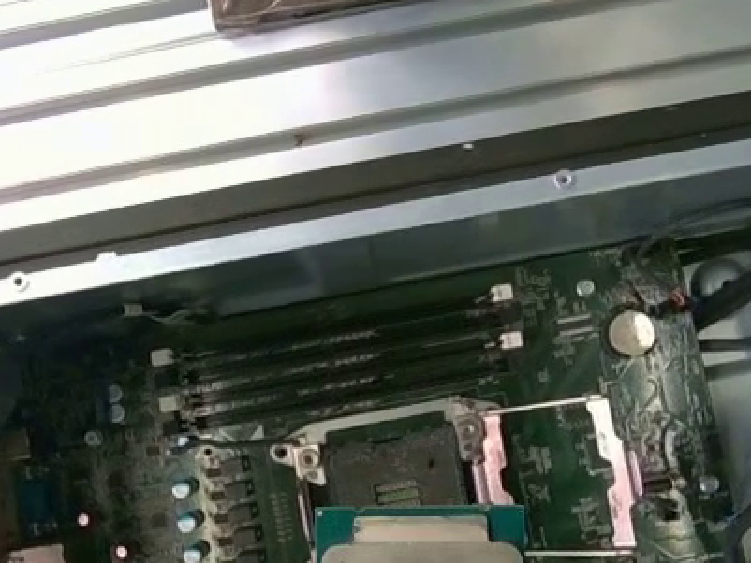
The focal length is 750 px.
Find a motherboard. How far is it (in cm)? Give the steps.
Location: (188, 438)
Edges: (12, 548), (719, 468)
Apparent size = sqrt((719 - 12)^2 + (548 - 468)^2) = 712 px
Real size ≈ 30.4 cm
Depth = focal length * real size / apparent size = 750 * 30.4 / 712 = 32.0 cm
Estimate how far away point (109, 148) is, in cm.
36.6
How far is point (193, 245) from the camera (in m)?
0.18
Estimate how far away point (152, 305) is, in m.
0.30
